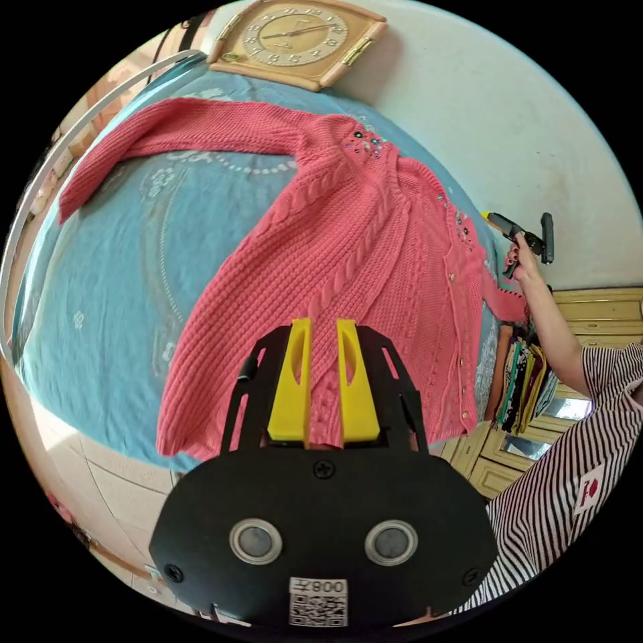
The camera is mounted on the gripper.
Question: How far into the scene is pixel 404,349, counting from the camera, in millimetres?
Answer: I'd estimate 347mm.

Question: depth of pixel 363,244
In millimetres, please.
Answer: 299mm, roughly.

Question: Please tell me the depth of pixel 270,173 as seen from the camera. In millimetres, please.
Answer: Looks like 249mm.

